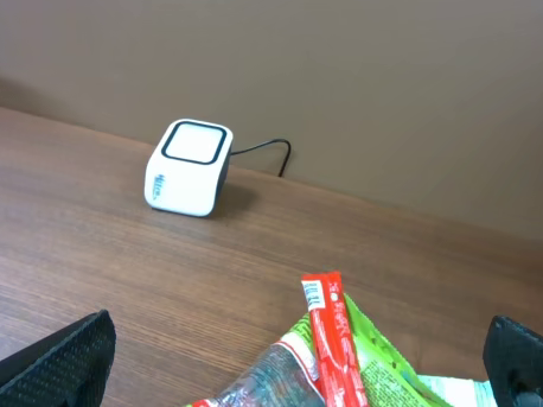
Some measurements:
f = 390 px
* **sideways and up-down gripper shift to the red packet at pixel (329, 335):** Right 21 millimeters and down 144 millimeters
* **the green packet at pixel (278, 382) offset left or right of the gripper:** Left 16 millimeters
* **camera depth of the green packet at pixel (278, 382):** 264 millimeters
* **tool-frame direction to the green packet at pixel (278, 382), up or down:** Down
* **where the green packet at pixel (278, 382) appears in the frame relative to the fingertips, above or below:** Below
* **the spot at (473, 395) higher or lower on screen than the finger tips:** Lower
